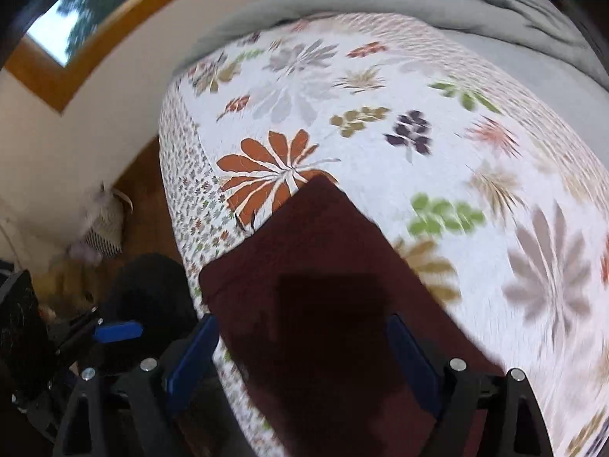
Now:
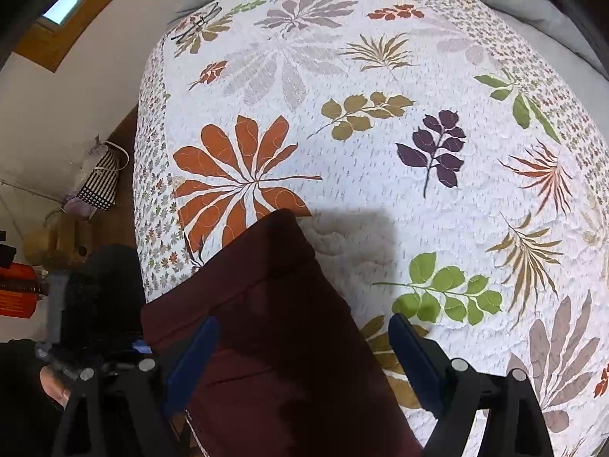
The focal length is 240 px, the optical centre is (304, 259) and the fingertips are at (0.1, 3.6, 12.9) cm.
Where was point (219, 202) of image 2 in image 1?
[265, 186]
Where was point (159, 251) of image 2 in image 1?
[209, 234]
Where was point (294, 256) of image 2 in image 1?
[333, 203]
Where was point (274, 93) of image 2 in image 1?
[293, 115]
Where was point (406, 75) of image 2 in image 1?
[382, 93]
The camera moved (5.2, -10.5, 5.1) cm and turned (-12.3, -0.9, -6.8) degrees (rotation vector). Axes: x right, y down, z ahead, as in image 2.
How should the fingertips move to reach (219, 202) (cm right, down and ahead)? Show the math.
Same point in image 1: (265, 186)
Lens distortion: small
Without the rotation = (265, 186) rotated by (12.3, 0.9, 6.8) degrees = (278, 121)
Shift in y = 121 - 202 = -81 px
Pixels from centre = 121 - 259 = -138 px
Depth = (focal length × move down - pixels from centre × move ahead) / shift = (240 × (-10.5) - (-138) × 5.1) / (-81) = (-2520 - (-703.8)) / (-81) = -1816.2 / (-81) = 22.4 cm
Right of the camera ≈ -8.4 cm
Down from the camera ≈ -5.8 cm
From the fingertips = (right, down, depth) - fingertips = (-8.4, -5.8, 22.4) - (0.1, 3.6, 12.9) = (-8.5, -9.4, 9.5) cm
Would the fingertips close on that exact spot? no
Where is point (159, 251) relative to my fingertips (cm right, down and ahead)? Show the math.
Same point in image 1: (209, 234)
Lens distortion: significant, but it mostly cancels in the depth
Without the rotation = (209, 234) rotated by (12.3, 0.9, 6.8) degrees = (215, 169)
Shift in y = 169 - 251 = -82 px
Pixels from centre = 169 - 259 = -90 px
Depth = (focal length × move down - pixels from centre × move ahead) / shift = (240 × (-10.5) - (-90) × 5.1) / (-82) = (-2520 - (-459)) / (-82) = -2061 / (-82) = 25.1 cm
Right of the camera ≈ -17.4 cm
Down from the camera ≈ -1.0 cm
From the fingertips = (right, down, depth) - fingertips = (-17.4, -1.0, 25.1) - (0.1, 3.6, 12.9) = (-17.5, -4.6, 12.2) cm
Would the fingertips close on that exact spot? no
